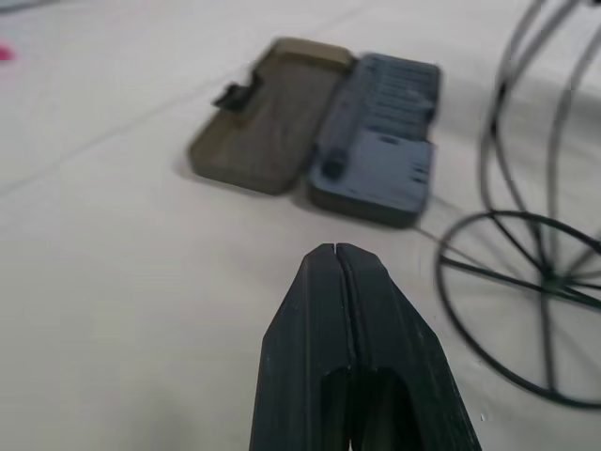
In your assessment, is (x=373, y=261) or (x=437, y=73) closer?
(x=373, y=261)

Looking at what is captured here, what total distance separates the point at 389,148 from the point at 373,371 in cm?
23.3

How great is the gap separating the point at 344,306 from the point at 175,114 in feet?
1.01

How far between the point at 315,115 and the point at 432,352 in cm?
27.9

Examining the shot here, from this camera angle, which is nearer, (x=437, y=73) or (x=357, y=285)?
(x=357, y=285)

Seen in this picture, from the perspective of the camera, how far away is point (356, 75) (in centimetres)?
33.6

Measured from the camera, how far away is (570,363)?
7.59 inches

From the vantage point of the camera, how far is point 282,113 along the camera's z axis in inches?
12.51

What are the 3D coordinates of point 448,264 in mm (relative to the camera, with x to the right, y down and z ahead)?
(91, 23, 231)

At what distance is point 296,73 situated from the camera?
36.0 cm

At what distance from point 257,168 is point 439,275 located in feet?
0.47

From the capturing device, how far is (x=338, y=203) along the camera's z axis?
0.25 m

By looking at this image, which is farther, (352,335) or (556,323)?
(556,323)

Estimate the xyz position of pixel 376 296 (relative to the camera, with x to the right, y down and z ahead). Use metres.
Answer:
(0.014, 0.013, 0.070)

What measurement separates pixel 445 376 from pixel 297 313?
2.8cm

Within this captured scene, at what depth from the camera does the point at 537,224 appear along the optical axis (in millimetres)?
251

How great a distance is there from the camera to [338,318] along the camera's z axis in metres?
0.07

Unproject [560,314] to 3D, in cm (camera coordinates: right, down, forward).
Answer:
(14.7, 5.0, 21.1)

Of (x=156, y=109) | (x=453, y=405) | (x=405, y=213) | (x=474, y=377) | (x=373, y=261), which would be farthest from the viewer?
(x=156, y=109)

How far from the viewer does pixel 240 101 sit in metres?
0.32

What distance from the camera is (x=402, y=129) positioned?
0.29 meters

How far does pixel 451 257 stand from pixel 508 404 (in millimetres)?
87

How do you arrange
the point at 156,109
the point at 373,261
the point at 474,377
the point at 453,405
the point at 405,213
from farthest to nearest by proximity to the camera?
1. the point at 156,109
2. the point at 405,213
3. the point at 474,377
4. the point at 373,261
5. the point at 453,405
